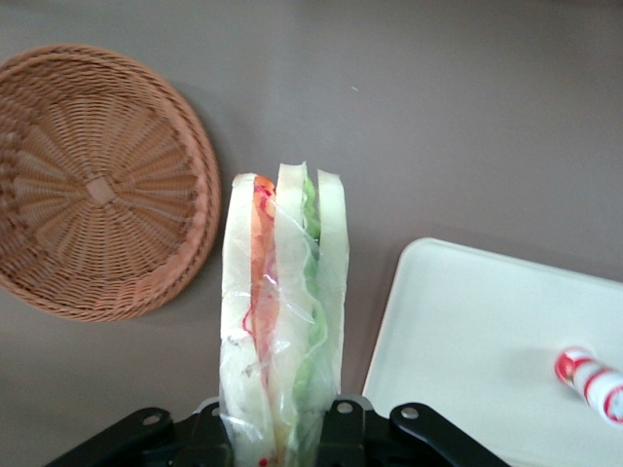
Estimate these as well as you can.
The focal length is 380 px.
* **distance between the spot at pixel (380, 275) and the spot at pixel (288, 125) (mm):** 211
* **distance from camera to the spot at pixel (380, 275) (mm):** 466
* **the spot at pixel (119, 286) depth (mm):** 452
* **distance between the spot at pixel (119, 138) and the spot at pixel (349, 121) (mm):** 267
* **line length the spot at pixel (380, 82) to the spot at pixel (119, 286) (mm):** 391
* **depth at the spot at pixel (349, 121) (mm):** 439
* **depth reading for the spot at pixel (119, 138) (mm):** 431
